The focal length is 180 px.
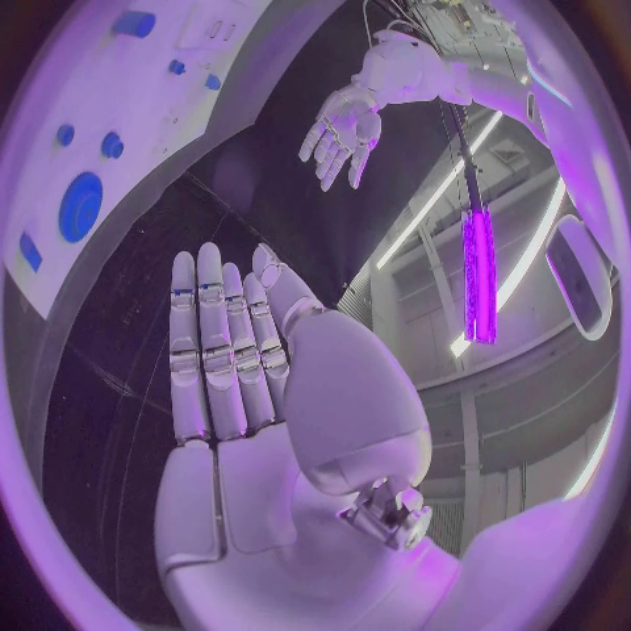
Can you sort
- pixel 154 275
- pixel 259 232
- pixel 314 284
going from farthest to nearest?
1. pixel 314 284
2. pixel 259 232
3. pixel 154 275

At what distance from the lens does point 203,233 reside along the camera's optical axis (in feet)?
2.231

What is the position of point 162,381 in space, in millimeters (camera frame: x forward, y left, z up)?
(556, 598, -219)

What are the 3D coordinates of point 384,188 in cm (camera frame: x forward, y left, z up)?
(109.6, -54.3, 73.2)

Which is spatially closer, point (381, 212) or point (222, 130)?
point (222, 130)

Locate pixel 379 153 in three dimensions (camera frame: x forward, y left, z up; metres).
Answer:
(0.947, -0.467, 0.866)

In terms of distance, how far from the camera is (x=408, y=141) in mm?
910

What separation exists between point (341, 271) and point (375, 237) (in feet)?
1.162

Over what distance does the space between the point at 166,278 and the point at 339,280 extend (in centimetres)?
105.1

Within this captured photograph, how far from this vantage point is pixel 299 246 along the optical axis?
101.1cm

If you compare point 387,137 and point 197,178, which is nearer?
point 197,178

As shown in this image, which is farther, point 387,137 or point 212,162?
point 387,137

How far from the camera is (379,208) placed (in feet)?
3.836

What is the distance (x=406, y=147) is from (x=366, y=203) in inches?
18.86

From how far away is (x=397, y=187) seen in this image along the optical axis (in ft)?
3.620

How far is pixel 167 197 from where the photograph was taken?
54.2 centimetres

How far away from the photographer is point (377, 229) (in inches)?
48.36

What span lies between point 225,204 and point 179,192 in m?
0.222

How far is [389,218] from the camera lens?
48.54 inches

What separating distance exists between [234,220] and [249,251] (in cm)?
14.8

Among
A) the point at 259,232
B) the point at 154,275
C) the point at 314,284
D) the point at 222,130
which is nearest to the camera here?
the point at 222,130

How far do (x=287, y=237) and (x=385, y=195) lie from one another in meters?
0.790

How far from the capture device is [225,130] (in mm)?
374
